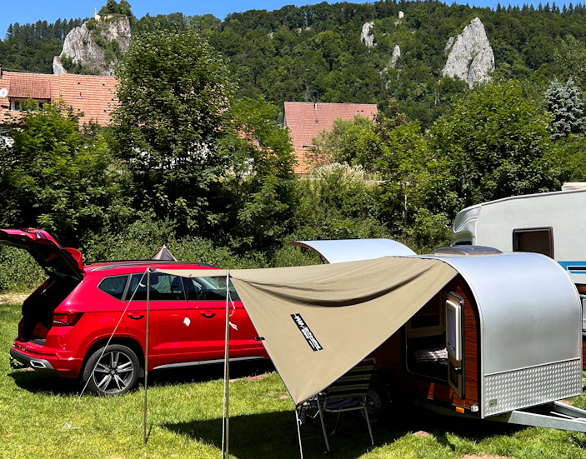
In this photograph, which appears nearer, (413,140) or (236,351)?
(236,351)

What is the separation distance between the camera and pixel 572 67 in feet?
140

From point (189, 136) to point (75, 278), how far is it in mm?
9162

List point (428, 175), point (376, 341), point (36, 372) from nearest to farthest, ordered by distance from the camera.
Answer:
1. point (376, 341)
2. point (36, 372)
3. point (428, 175)

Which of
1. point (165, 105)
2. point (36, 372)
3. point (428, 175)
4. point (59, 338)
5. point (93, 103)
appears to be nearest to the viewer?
point (59, 338)

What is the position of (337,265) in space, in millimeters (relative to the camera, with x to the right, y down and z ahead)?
(553, 448, 7303)

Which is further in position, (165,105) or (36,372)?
(165,105)

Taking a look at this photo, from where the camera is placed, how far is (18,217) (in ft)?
54.7

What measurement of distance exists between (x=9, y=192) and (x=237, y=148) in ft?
21.5

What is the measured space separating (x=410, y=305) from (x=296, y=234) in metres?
12.9

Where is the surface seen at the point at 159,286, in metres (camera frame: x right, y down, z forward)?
(-1.97, 0.85, 8.65)

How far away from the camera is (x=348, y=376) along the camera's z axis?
6.46 m

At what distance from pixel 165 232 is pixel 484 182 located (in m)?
10.7

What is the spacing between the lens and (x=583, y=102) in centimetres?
3959

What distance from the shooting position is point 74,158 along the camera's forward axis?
53.6 ft

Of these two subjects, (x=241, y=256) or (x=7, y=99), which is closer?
(x=241, y=256)

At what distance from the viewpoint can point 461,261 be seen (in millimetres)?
6350

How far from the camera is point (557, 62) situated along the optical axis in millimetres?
43929

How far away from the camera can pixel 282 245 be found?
737 inches

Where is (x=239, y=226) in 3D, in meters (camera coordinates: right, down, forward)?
(-1.65, -0.10, 18.16)

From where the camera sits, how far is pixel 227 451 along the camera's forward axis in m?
5.48

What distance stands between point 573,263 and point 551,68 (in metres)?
52.7

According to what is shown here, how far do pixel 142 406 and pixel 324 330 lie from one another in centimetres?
321
